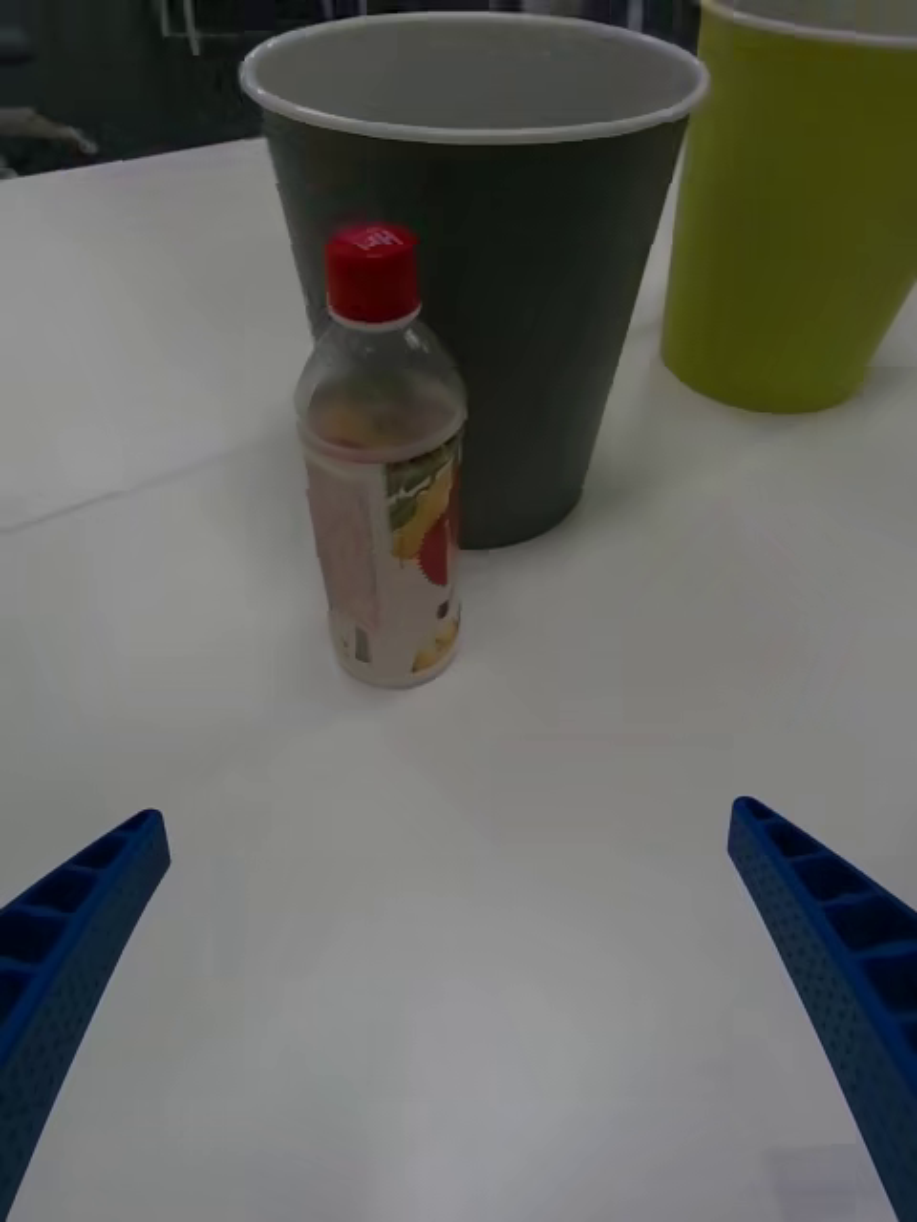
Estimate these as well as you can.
the plastic bottle width, estimated: 0.062 meters
the plastic bottle distance to camera: 0.292 meters
nearest pick (the green bin seen at (803, 210), the gray bin seen at (470, 247)): The gray bin
